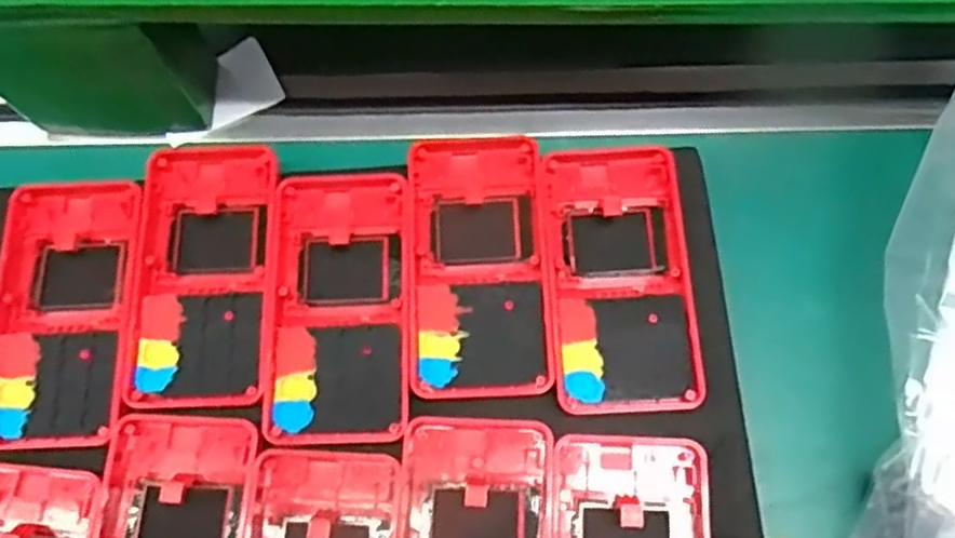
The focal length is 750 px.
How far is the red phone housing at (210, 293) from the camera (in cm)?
34.5
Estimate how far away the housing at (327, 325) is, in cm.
33.8
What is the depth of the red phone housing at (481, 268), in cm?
34.3
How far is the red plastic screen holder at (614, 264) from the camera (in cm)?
34.0
